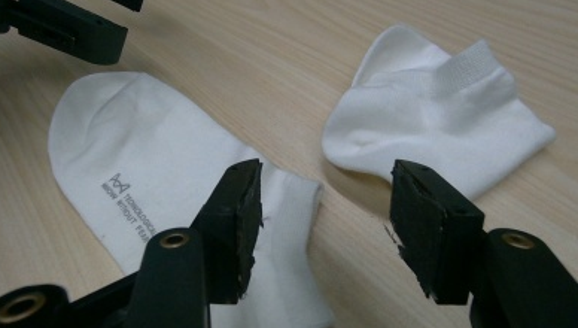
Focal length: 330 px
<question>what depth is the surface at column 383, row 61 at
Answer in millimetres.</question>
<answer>About 181 millimetres.</answer>
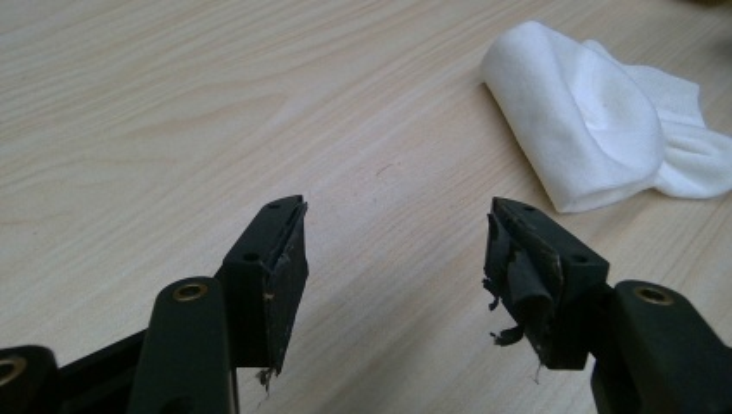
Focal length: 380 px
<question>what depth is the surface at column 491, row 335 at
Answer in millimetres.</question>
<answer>About 122 millimetres.</answer>
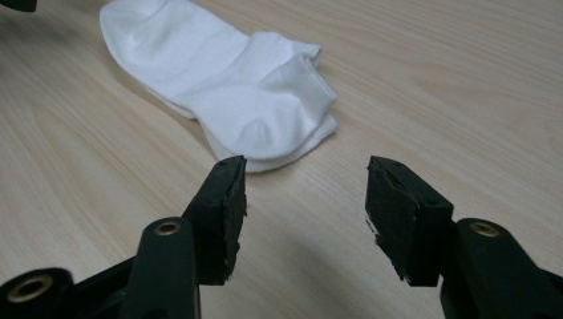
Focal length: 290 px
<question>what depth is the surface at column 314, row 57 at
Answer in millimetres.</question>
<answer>About 183 millimetres.</answer>
